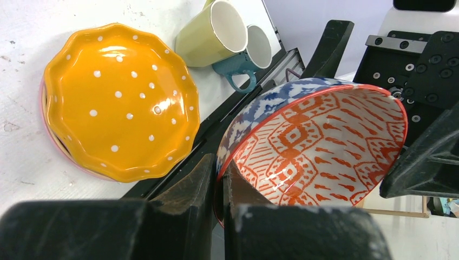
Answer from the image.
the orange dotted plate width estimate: 0.188 m
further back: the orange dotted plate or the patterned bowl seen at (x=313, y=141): the orange dotted plate
